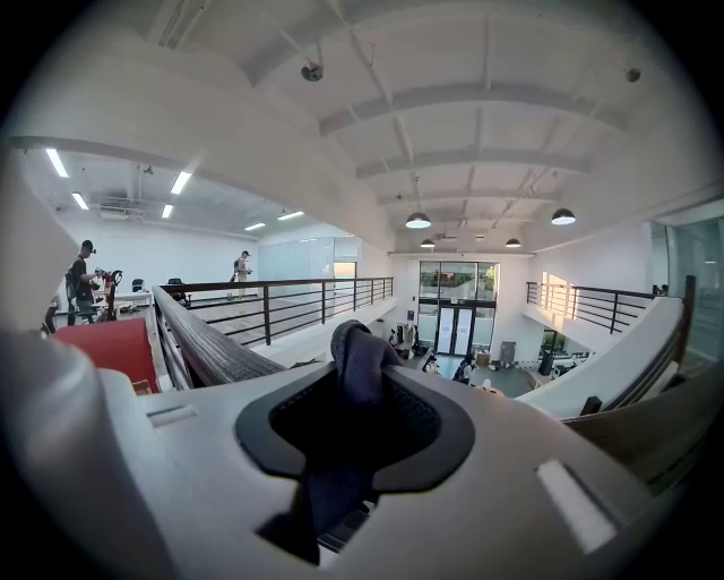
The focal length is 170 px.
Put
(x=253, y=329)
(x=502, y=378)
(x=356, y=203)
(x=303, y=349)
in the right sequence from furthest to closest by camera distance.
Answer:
(x=502, y=378) → (x=356, y=203) → (x=303, y=349) → (x=253, y=329)

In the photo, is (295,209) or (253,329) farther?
(295,209)

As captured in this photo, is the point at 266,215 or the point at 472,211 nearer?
the point at 472,211

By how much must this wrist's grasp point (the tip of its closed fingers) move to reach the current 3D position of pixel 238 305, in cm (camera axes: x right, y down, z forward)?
(-138.3, 17.2, 160.5)

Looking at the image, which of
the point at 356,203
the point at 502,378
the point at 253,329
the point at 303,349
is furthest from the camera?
the point at 502,378

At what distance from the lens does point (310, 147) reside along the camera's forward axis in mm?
2342

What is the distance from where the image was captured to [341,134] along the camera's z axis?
2.495m

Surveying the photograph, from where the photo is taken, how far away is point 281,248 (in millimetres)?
6238

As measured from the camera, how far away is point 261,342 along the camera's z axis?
201.5 centimetres

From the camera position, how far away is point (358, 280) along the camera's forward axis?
4188 mm

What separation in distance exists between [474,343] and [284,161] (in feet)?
28.410

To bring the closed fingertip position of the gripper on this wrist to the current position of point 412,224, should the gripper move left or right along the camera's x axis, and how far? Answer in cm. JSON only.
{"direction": "right", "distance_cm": 100.9}

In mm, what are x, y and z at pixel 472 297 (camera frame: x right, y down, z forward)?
(4712, 497, 6456)

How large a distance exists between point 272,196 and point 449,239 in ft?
18.774

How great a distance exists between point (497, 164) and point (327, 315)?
4.610 m

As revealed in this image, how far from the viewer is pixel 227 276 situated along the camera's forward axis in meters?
5.969

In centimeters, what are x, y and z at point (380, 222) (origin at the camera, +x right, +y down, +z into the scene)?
(68.5, -209.8, 550.3)

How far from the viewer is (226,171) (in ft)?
4.372

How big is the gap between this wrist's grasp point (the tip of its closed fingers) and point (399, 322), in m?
7.743

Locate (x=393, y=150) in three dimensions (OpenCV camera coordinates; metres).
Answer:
(0.665, -2.729, 2.903)

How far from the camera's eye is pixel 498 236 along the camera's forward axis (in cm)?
523.8

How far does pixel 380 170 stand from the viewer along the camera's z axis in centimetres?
340.8

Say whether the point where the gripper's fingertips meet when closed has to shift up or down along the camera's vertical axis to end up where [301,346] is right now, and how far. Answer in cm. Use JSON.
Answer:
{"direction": "down", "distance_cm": 81.4}

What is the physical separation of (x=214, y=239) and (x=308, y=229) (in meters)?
3.820

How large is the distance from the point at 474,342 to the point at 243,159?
895.4cm

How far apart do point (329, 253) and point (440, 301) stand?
5021mm
